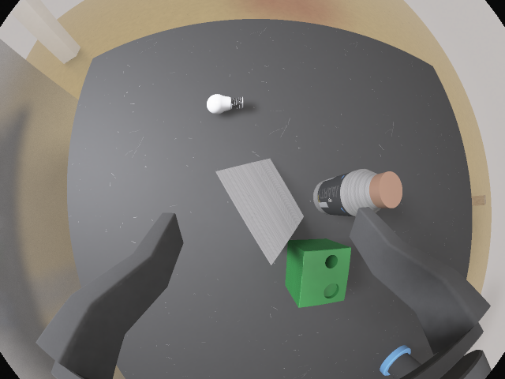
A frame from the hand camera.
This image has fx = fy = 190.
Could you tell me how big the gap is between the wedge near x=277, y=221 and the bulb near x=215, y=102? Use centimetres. 7.5
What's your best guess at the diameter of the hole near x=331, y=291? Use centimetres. 1.9
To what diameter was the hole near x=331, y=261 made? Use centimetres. 1.5
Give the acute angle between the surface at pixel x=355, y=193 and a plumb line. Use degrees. 24
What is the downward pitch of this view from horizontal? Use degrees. 84
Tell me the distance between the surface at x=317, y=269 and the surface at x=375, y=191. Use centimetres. 9.5
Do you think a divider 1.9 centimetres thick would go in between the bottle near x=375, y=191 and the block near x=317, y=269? yes
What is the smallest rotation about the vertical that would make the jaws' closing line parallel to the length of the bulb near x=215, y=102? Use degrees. 2
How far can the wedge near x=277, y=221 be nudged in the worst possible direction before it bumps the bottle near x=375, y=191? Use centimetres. 2.1
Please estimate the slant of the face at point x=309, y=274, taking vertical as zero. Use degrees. 90
